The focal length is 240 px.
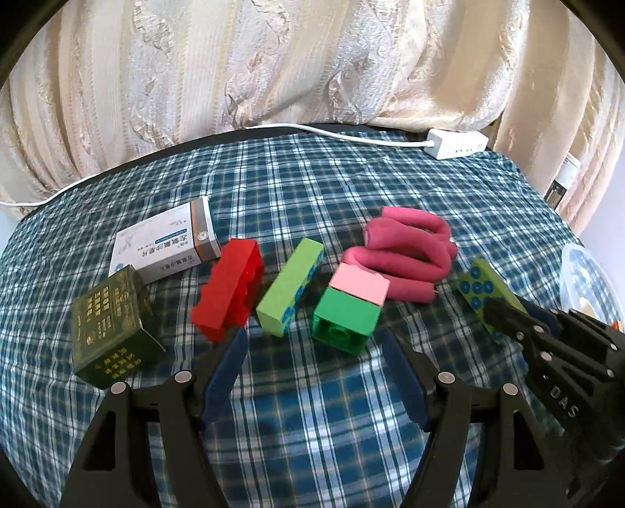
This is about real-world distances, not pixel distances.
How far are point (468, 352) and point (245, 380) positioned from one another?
5.89 inches

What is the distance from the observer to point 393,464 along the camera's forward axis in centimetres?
9.4

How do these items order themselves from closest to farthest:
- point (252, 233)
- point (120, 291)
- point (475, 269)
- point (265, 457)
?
point (265, 457), point (120, 291), point (475, 269), point (252, 233)

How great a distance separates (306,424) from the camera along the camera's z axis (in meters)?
0.111

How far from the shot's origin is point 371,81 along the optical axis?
0.843ft

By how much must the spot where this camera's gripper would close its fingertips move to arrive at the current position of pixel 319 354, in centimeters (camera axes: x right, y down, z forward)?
(0.4, 1.9, 0.7)

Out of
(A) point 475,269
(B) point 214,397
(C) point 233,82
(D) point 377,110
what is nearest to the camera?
(B) point 214,397

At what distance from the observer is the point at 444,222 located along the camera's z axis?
0.187 meters

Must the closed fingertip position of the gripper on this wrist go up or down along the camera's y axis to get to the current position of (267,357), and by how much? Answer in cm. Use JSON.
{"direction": "down", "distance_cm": 2.1}

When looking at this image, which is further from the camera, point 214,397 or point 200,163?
point 200,163

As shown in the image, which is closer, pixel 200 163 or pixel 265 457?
pixel 265 457

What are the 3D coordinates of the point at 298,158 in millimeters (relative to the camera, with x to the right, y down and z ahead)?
(-19, -136, 286)

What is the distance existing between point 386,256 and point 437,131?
0.282 meters

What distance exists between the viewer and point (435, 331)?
147 millimetres

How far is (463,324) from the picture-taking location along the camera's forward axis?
0.491 ft

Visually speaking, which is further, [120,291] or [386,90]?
[386,90]

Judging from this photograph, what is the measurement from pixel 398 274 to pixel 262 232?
11.6 cm

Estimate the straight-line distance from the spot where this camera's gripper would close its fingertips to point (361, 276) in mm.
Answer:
40

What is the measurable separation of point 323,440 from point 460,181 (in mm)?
342

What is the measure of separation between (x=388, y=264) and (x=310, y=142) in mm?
244

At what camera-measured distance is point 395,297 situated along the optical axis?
157 mm

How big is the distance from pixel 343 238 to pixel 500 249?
0.575 feet

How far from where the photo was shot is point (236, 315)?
0.133 metres

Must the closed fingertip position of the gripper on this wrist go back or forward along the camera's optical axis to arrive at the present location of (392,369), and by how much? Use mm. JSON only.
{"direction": "back", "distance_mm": 33}

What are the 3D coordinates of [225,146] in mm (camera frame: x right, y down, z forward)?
(-132, -177, 313)

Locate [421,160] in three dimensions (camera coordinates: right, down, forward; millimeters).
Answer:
(163, -158, 311)

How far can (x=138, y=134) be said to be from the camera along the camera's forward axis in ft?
0.928
